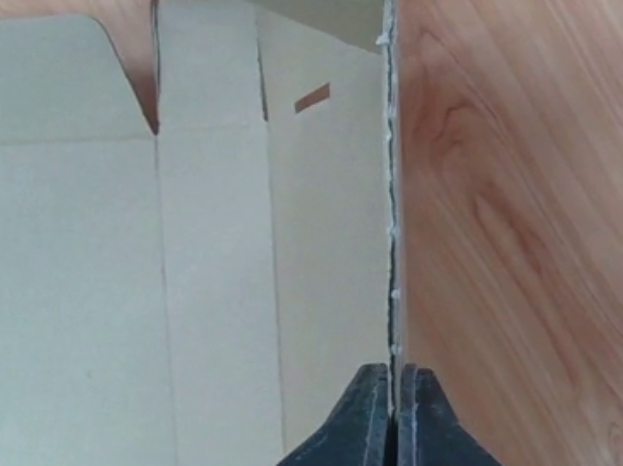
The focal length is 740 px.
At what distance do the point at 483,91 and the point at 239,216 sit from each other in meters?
0.13

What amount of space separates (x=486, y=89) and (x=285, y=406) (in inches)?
7.20

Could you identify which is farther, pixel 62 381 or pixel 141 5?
pixel 141 5

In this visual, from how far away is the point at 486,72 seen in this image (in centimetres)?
35.3

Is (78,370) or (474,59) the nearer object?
(474,59)

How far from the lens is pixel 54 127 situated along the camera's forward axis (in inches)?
15.11

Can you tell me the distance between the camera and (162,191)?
0.37m

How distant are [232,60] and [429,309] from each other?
0.15 metres

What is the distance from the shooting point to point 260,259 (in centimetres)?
36.5

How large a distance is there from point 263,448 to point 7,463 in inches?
5.20

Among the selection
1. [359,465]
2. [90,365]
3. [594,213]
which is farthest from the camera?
[90,365]

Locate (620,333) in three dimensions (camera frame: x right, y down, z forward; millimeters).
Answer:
(143, 46, 325)

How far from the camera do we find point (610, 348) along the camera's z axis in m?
0.33

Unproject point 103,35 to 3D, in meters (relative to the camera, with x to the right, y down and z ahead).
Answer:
(-0.101, -0.097, 0.386)

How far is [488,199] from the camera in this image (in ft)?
1.14

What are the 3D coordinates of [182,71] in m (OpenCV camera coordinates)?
(-0.061, -0.078, 0.375)

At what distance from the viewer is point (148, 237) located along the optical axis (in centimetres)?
37.5

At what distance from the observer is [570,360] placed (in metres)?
0.33

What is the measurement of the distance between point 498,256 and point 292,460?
10.56 inches

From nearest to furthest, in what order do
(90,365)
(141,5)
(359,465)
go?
(359,465), (90,365), (141,5)

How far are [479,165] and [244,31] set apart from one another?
13.0 centimetres

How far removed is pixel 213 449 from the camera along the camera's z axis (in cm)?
36.8

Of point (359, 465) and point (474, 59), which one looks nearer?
point (359, 465)
